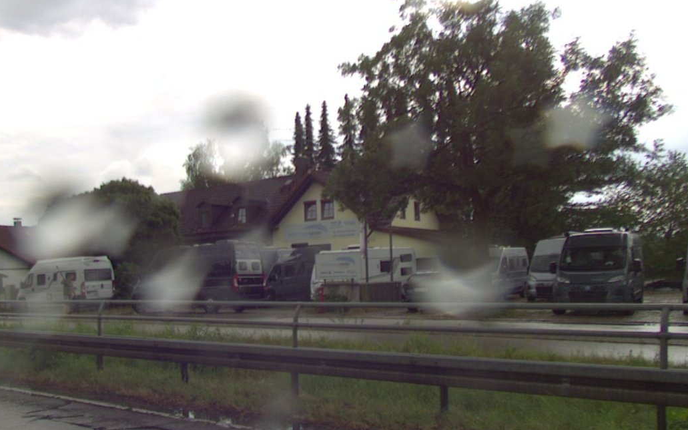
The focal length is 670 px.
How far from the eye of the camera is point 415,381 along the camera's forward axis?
7274 mm

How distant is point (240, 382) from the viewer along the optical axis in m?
9.67

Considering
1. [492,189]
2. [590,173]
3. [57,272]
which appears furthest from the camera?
[57,272]

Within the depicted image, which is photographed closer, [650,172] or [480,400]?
[480,400]

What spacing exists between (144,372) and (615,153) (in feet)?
52.6

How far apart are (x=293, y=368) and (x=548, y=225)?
43147 millimetres

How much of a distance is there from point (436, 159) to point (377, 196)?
8.60 feet

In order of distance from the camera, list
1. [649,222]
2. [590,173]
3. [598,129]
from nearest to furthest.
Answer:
[598,129]
[590,173]
[649,222]

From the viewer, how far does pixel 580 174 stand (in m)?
20.3

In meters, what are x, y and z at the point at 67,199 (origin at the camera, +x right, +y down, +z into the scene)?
(-15.79, -0.96, 36.42)

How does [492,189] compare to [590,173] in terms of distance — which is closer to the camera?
[590,173]

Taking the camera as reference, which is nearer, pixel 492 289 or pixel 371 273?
pixel 492 289

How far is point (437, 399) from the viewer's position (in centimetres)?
828

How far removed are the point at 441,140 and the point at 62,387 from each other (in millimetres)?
13699

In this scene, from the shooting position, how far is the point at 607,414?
7841 millimetres

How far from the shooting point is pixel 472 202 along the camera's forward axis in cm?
2165

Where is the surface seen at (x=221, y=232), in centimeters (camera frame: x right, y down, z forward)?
(-781, 103, 4190)

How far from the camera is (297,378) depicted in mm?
8494

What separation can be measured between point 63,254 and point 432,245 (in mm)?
19252

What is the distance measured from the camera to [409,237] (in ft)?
117

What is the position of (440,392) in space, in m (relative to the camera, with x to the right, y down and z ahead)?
(1.19, 2.17, 8.57)

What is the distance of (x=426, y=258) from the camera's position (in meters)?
35.4

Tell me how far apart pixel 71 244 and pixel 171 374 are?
25.8 meters
